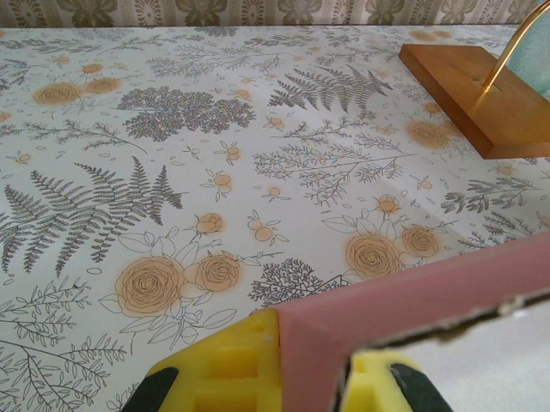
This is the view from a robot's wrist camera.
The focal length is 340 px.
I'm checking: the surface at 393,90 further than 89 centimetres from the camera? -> no
